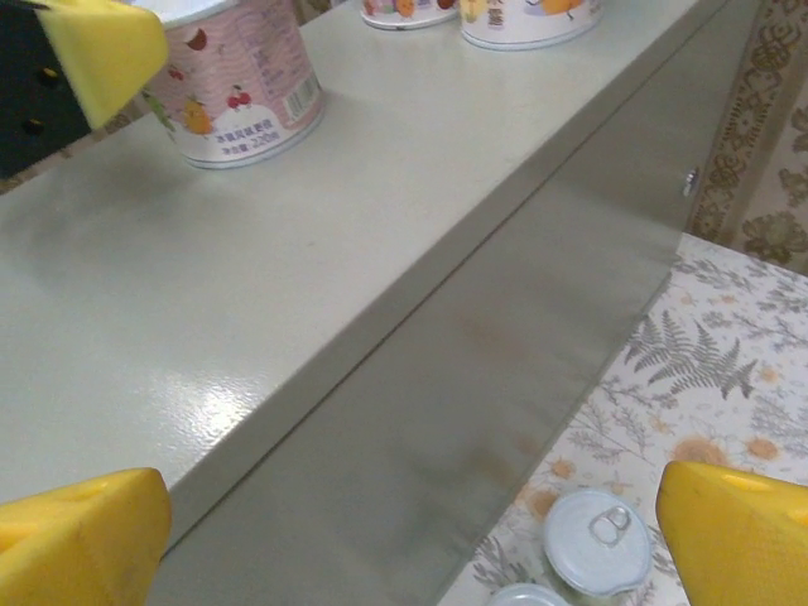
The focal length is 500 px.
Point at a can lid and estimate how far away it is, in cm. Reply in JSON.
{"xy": [596, 535], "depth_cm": 35.8}
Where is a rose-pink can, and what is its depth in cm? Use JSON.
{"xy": [236, 95], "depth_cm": 20.1}
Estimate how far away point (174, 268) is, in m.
0.181
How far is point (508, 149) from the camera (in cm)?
19.2
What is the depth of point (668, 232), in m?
0.446
